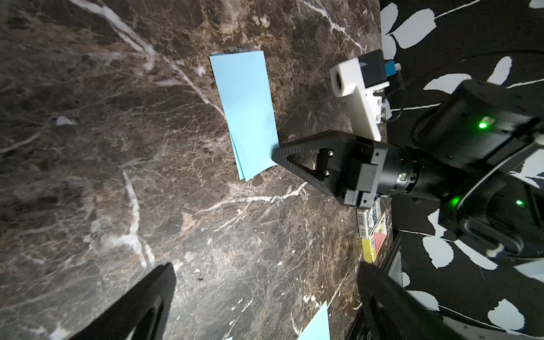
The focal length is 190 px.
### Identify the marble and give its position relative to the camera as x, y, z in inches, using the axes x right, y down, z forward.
(-3.9, 0.8, 5.3)

